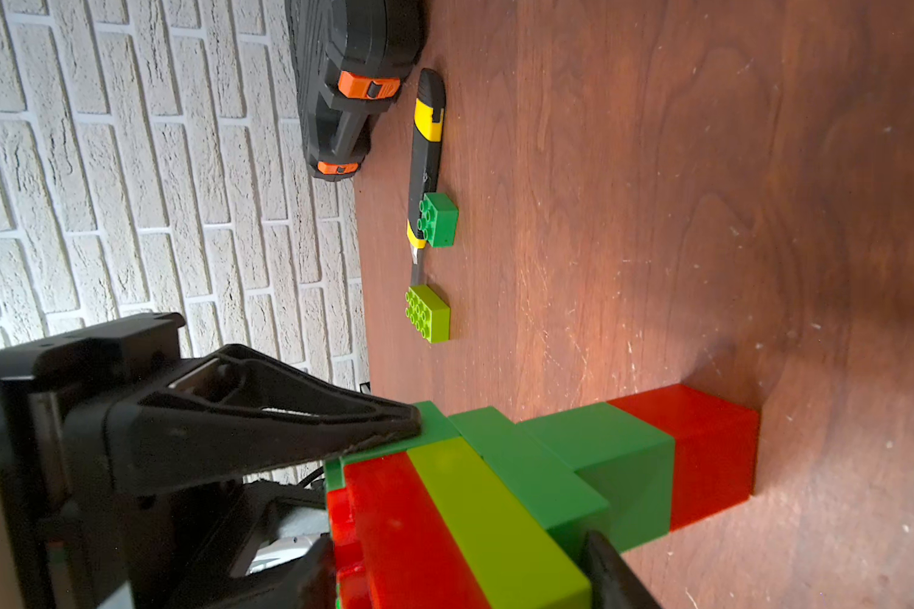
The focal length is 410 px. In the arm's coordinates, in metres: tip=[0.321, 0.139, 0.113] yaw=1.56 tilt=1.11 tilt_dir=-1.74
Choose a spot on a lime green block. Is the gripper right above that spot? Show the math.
Lime green block: pixel (467, 517)
Going straight down, the gripper lands at: (650, 478)
Error right in the picture ≈ 0.000 m
Error up in the picture ≈ 0.010 m (measured parallel to the ground, though from here the point appears below the landing spot)
Picture right, in the arm's axes = (cos(yaw), sin(yaw)) = (cos(1.56), sin(1.56)) = (0.011, 1.000)
Picture up, in the arm's axes = (-sin(yaw), cos(yaw)) = (-1.000, 0.011)
Move = error right × picture right + error up × picture up = 0.000 × (0.011, 1.000) + 0.010 × (-1.000, 0.011) = (-0.010, 0.000) m
Goal = tip + move = (0.321, 0.139) + (-0.010, 0.000) = (0.311, 0.139) m
Distance to move = √((-0.010)² + 0.000²) = 0.010 m
Lined up (within 0.02 m)? 0.010 < 0.02, so yes
